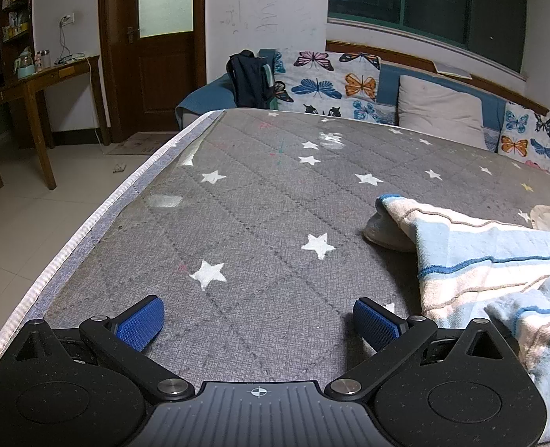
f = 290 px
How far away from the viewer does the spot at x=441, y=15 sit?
177.1 cm

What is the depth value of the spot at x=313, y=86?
143.5 cm

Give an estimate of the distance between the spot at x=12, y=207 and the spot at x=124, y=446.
213.9 cm

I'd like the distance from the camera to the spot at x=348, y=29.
185.7 cm

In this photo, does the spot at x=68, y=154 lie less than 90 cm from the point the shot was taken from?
nope

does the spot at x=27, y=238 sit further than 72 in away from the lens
nope

